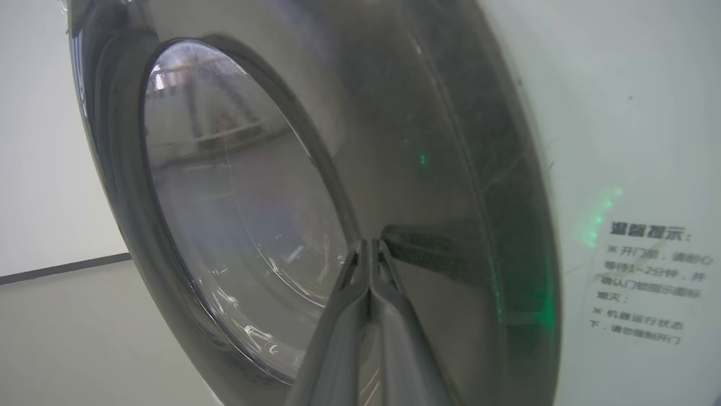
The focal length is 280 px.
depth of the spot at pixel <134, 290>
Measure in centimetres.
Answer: Its depth is about 101.5 centimetres.
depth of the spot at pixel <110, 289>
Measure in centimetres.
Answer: Its depth is about 102.9 centimetres.
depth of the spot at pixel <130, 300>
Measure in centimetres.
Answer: Its depth is about 95.8 centimetres.
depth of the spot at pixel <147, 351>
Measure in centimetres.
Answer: Its depth is about 73.8 centimetres.
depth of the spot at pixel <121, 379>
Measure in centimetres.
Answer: Its depth is about 64.8 centimetres.
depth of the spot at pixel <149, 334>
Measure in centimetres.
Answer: Its depth is about 79.8 centimetres.
